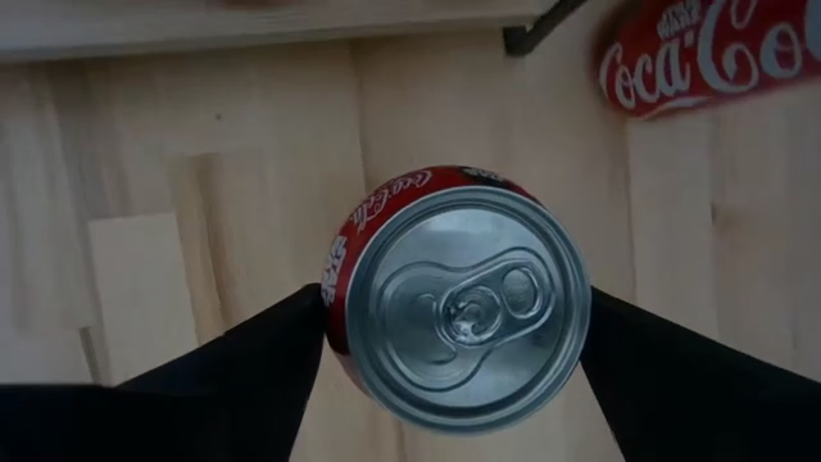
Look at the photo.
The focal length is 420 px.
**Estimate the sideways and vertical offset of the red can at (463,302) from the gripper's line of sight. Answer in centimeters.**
Right 0.1cm, up 1.0cm

